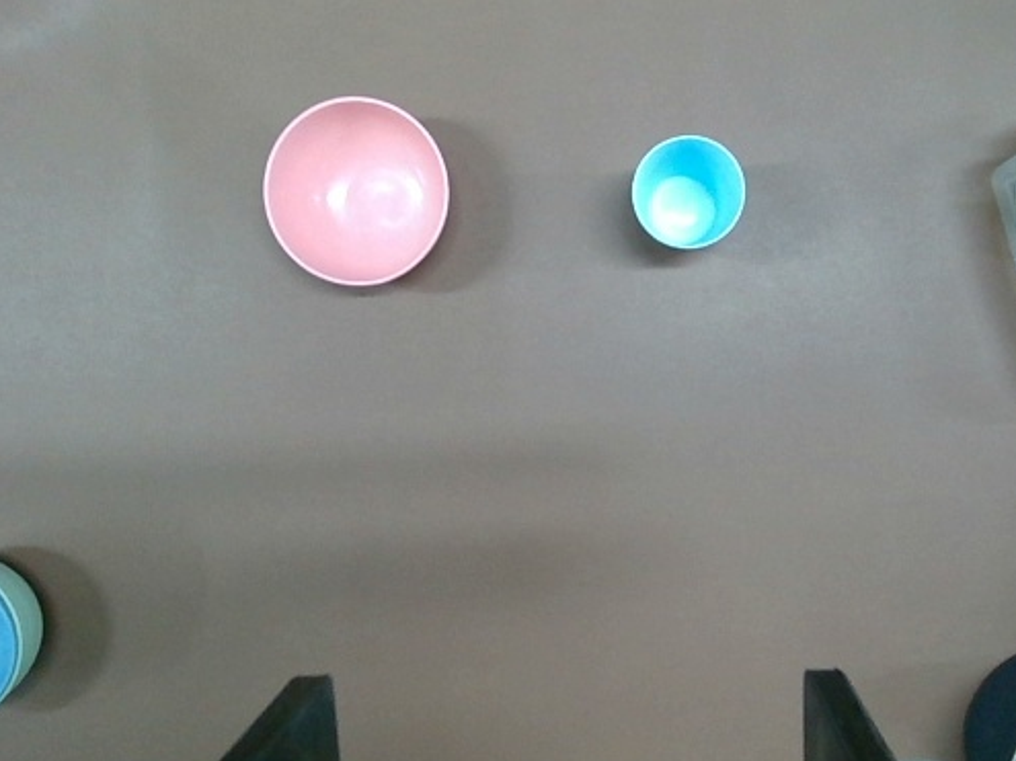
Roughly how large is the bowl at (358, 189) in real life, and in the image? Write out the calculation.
True size ≈ 13.6 cm
Edge pixels: (356, 97), (356, 284)
Size in pixels = 284 − 97 = 187 px
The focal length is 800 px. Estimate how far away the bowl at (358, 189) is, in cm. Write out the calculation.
Distance from the camera = focal length × true size ÷ size in pixels = 800 × 13.6 ÷ 187 = 58.2 cm
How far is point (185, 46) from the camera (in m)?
0.618
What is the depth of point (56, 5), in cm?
61.8
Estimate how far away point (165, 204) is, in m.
0.627
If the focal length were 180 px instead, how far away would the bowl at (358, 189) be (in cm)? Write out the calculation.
Distance from the camera = focal length × true size ÷ size in pixels = 180 × 13.6 ÷ 187 = 13.1 cm
